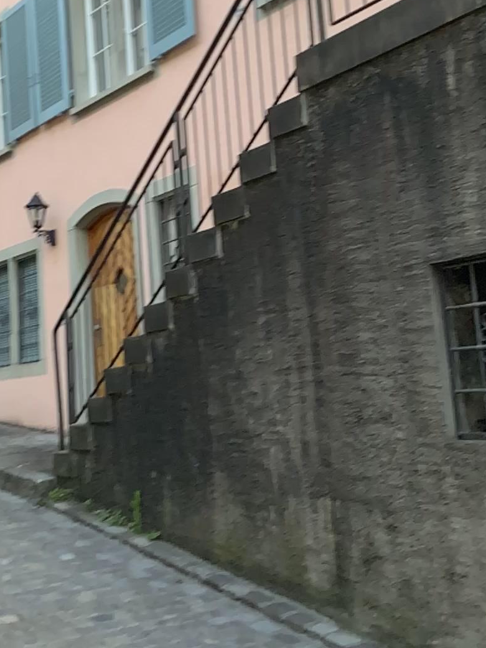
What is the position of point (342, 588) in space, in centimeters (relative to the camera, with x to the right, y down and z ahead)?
(46, 122, 480)

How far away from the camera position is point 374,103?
4.48 m

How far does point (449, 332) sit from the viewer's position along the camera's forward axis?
433 centimetres

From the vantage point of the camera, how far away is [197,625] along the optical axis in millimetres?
4737

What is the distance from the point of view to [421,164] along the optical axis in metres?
4.26

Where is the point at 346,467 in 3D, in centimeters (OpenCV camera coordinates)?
(48, 66, 474)

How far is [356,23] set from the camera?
4.59 meters

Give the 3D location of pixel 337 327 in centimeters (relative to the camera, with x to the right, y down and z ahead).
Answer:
(45, 1, 476)

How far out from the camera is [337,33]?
15.3 feet

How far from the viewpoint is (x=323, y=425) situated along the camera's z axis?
16.0 feet

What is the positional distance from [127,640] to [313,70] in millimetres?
2762

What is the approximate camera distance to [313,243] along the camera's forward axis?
4872mm

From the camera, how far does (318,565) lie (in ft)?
16.2
